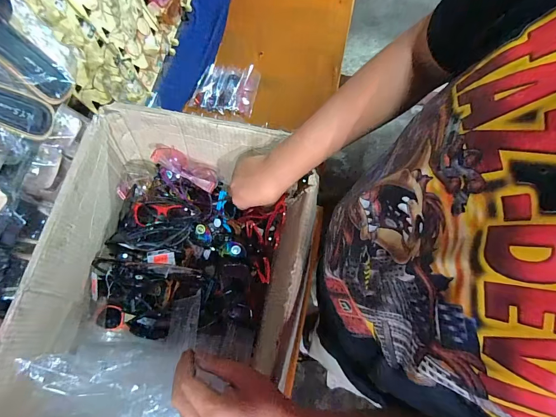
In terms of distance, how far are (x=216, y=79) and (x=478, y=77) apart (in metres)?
0.848

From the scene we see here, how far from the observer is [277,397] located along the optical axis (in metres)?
0.366

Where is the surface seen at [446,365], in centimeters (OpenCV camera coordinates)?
(11.5, 10.7, 22.7)

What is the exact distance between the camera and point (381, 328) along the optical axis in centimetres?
30.3

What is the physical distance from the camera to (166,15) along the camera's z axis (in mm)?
883

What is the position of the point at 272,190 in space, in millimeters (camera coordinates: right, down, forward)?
(-11, -28, 509)

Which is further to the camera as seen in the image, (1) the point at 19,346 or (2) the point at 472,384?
(1) the point at 19,346

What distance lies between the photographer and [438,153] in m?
0.242

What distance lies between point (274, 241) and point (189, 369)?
12.85 inches

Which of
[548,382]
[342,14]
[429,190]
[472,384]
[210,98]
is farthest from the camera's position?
[342,14]

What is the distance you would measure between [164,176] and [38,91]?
227mm

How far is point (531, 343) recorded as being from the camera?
18.1 cm

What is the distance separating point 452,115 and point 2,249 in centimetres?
65.9

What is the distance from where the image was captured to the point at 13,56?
45.1 centimetres

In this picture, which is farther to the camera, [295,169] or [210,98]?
[210,98]

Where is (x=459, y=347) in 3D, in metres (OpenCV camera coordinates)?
(0.119, 0.091, 0.219)

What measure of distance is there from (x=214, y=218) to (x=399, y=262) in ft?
1.437

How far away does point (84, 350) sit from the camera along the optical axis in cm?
48.4

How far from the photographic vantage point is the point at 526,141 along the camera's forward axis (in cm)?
18.7

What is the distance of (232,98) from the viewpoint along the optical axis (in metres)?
0.944

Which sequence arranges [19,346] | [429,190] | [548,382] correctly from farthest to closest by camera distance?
[19,346], [429,190], [548,382]

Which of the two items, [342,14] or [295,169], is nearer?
[295,169]
